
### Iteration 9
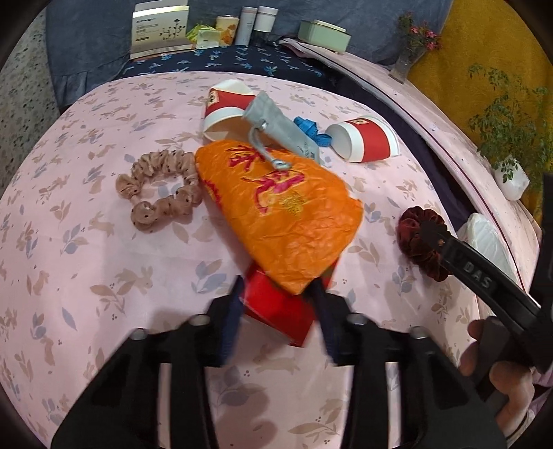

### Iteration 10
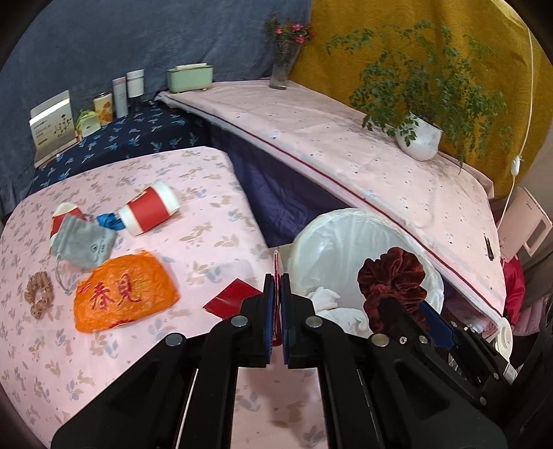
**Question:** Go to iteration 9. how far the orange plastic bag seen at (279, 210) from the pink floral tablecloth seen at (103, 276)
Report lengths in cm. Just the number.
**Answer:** 12.9

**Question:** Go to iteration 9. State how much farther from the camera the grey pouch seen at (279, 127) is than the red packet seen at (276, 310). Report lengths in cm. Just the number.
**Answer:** 6.5

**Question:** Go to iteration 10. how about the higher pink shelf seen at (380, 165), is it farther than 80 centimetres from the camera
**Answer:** No

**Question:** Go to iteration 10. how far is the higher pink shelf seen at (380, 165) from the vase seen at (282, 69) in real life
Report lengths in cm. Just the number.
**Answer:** 80.4

